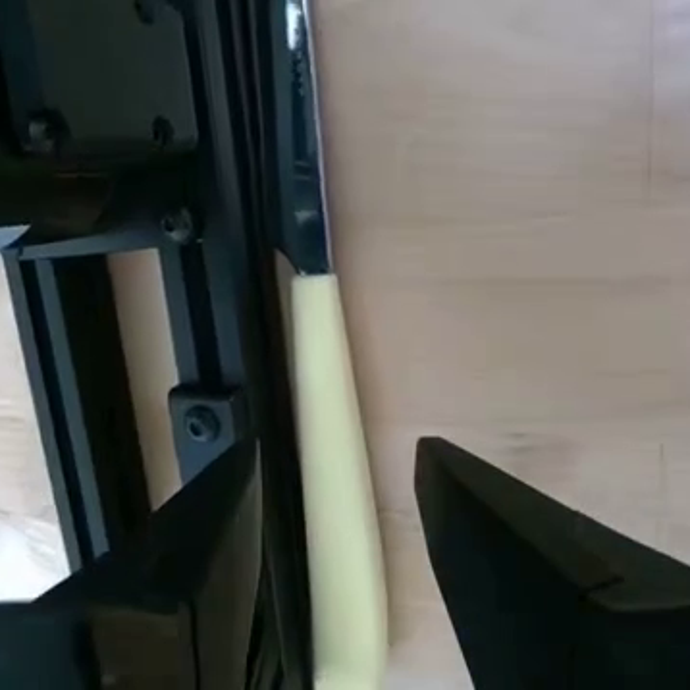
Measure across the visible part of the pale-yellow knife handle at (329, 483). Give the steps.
True size ≈ 1.7 cm
Opposite edges: (303, 485), (370, 480)
Apparent size = √((370 − 303)² + (485 − 480)²) = 67 px
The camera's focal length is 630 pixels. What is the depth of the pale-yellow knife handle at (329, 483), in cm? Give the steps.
Distance from the camera = focal length × true size ÷ apparent size = 630 × 1.7 ÷ 67 = 16.0 cm
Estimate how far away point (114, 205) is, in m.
0.121
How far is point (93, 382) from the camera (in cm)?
17.1
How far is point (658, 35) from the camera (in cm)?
11.2
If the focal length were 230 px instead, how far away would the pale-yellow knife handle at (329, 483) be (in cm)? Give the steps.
Distance from the camera = focal length × true size ÷ apparent size = 230 × 1.7 ÷ 67 = 5.8 cm
